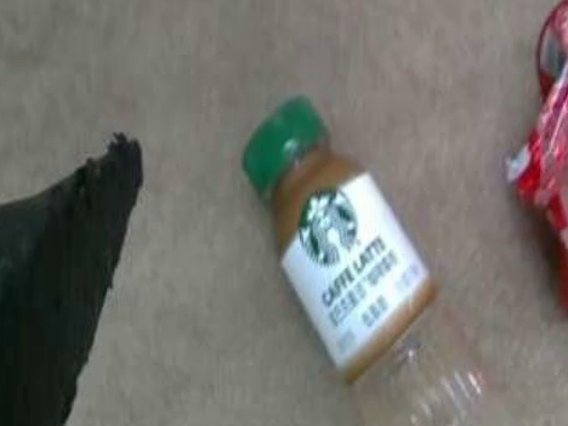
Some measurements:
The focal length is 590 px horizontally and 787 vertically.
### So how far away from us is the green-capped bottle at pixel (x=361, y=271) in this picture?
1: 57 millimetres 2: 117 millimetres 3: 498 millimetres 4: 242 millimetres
4

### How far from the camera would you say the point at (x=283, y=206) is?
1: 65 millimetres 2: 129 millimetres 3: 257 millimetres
3

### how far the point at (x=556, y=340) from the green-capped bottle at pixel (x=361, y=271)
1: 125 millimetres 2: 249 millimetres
1

